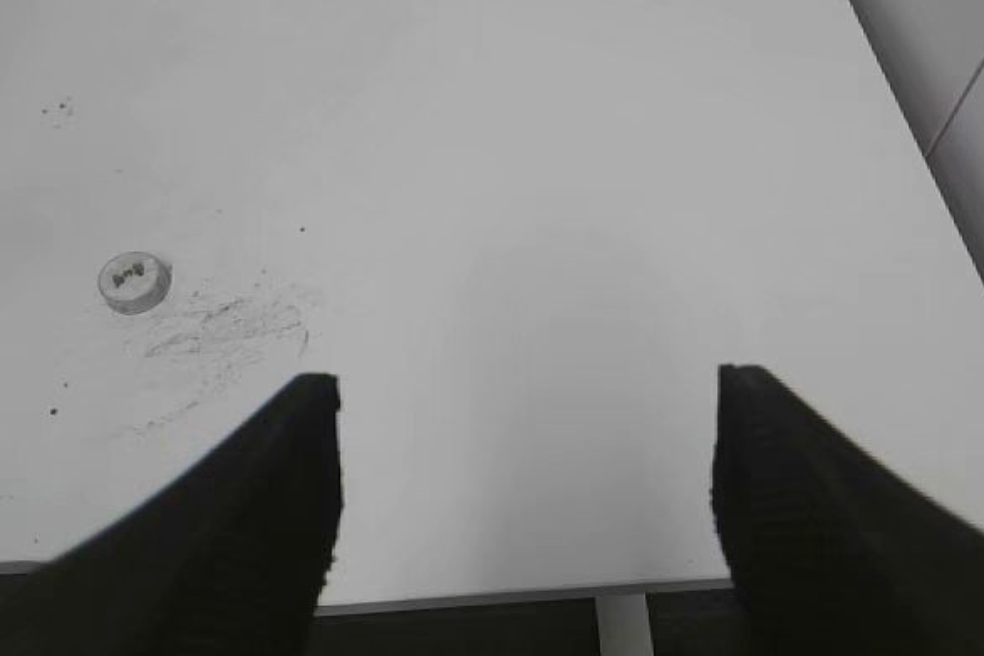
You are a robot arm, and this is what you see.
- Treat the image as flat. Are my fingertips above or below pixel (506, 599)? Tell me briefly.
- The fingertips appear above pixel (506, 599) in the image.
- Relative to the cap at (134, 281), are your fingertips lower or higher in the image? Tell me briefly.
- In the image, the fingertips appear lower than the cap at (134, 281).
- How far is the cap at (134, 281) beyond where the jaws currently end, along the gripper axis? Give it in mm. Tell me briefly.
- Something like 262 mm.
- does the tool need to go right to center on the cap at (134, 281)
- No.
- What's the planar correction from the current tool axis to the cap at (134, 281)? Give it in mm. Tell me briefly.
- You'd move 186 mm to the left and 101 mm down.
